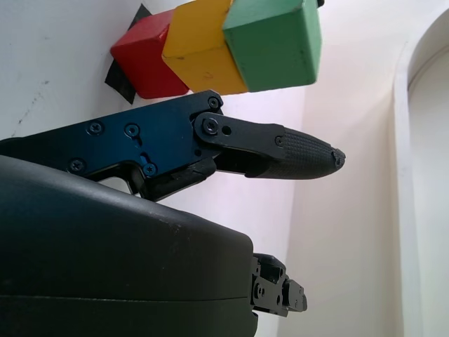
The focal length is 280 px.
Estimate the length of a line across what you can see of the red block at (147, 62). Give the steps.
Physical size: about 6.3 cm
Edges: (140, 20), (154, 97)
Apparent size = sqrt((154 - 140)^2 + (97 - 20)^2) = 78 px
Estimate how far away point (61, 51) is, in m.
0.174
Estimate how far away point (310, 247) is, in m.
0.689
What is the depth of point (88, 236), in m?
0.054
